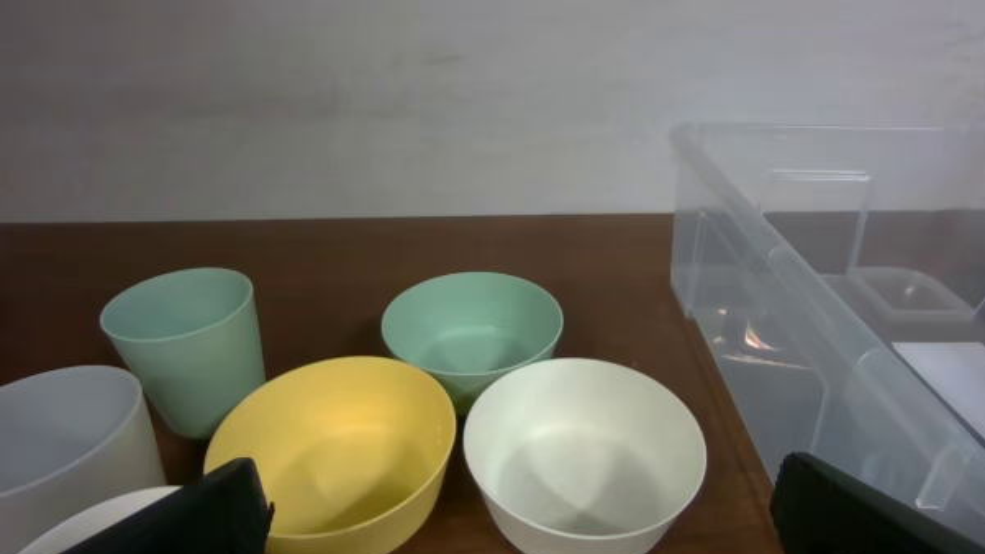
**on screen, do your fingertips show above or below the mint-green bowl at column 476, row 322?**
below

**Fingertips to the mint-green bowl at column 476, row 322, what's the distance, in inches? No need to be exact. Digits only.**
13

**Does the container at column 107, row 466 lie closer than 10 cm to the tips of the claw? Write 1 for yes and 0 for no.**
0

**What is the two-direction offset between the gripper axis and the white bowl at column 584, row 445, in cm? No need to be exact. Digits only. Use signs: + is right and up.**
[4, -15]

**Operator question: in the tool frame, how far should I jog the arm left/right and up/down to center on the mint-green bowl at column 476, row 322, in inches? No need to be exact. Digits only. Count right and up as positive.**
[-2, -5]

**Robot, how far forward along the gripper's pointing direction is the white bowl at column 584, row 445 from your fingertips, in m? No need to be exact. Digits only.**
0.18

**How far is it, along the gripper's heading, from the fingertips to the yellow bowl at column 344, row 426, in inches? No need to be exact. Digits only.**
7

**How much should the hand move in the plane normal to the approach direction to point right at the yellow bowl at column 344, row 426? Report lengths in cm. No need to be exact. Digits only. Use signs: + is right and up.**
[-11, -14]

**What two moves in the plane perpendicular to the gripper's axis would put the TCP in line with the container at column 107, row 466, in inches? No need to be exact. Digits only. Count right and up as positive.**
[-7, -4]

